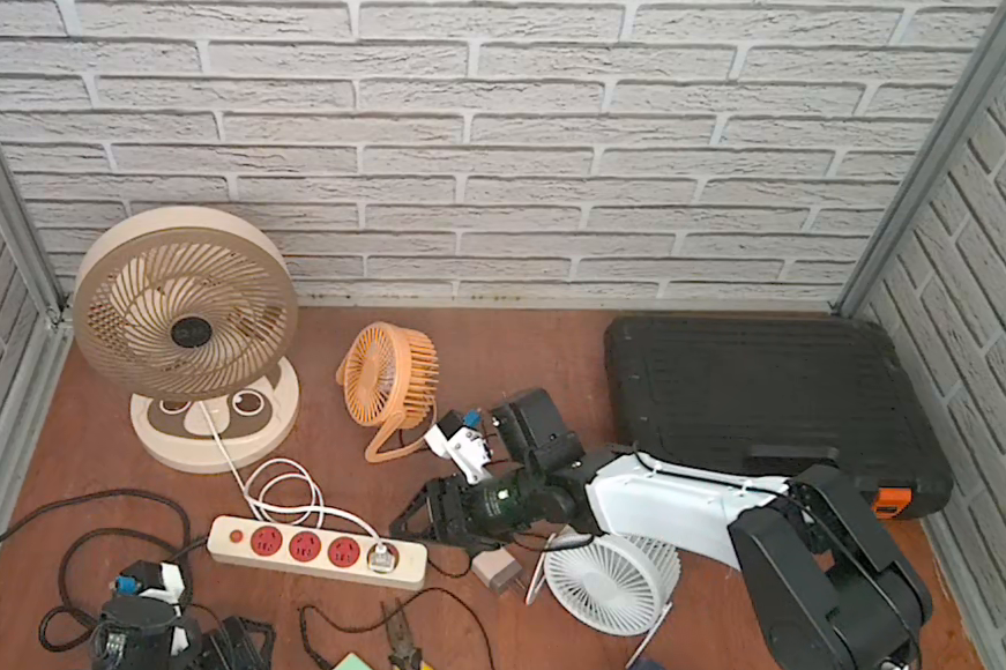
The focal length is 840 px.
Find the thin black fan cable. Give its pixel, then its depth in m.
(326, 665), 0.878 m
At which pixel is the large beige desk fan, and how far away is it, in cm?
(191, 312), 87.3 cm
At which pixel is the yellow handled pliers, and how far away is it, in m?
(404, 661), 0.886 m
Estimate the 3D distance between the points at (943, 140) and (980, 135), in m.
0.037
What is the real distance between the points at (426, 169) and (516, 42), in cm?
20.0
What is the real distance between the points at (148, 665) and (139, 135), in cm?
68.9
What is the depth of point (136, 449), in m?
1.058
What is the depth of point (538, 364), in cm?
116.5
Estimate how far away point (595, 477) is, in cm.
71.6
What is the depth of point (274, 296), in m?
0.905
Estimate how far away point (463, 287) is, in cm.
125.2
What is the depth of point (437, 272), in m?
1.226
